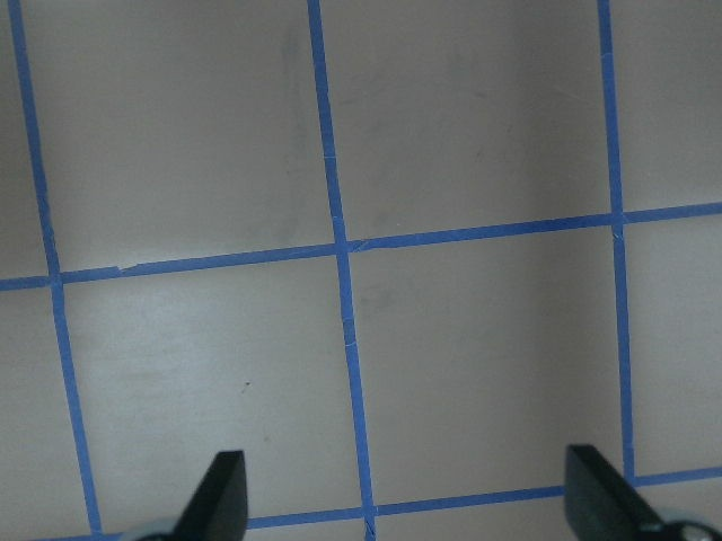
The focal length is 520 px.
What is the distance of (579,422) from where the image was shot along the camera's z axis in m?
0.464

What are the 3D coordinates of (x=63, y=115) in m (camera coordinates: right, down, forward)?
(-0.247, -0.128, 0.430)

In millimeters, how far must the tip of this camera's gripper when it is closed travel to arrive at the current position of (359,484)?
334

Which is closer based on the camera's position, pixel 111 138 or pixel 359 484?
pixel 111 138

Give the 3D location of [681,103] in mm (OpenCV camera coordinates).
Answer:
(266, -140, 436)

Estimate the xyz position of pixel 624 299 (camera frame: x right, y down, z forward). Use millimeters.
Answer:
(225, 25, 453)

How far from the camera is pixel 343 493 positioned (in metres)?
0.467

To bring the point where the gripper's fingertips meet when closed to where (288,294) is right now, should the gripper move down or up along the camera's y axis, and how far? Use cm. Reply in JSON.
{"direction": "up", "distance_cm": 3.7}

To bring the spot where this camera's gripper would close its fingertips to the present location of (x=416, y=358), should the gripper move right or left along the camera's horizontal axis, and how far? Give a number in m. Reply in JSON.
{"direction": "right", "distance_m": 0.035}

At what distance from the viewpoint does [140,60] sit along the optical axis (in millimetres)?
426

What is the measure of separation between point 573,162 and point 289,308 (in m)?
0.269

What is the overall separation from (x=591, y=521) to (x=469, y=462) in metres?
0.357

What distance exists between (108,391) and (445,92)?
383 millimetres

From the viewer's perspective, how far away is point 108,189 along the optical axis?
0.437 m

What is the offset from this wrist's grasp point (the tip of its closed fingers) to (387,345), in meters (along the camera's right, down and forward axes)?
(0.009, 0.007, 0.294)

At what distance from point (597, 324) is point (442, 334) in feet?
0.441

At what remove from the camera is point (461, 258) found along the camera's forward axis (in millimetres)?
447

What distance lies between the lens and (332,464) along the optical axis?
464mm

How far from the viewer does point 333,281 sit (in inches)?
17.62

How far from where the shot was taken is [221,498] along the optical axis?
0.122 m

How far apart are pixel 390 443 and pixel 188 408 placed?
7.06 inches

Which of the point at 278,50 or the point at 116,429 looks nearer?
the point at 278,50

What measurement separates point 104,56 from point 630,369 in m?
0.517

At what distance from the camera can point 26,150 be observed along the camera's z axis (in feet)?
1.421
